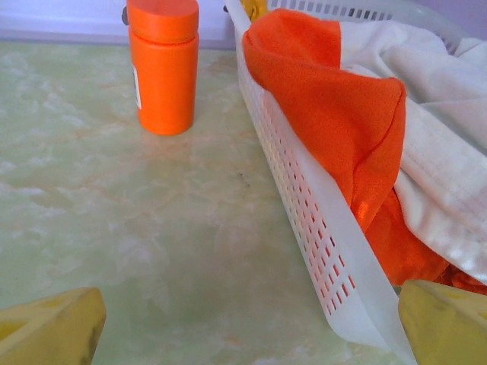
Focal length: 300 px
Give the two-axis move, ignoring depth, that centers the gripper on the orange t-shirt at (335, 106). (in inches) A rough figure will do. Answer "unknown" if you can't see it.
Right: 1 inch, then up: 2 inches
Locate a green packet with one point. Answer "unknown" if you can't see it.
unknown
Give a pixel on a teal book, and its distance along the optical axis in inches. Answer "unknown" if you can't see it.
unknown
